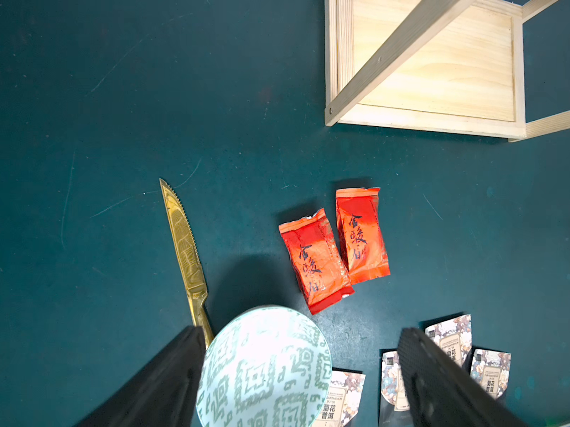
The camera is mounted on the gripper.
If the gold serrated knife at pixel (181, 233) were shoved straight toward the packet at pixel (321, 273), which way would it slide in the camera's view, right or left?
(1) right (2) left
(1)
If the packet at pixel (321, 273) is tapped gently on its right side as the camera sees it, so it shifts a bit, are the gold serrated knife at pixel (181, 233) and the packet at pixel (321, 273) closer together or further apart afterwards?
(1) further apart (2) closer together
(2)
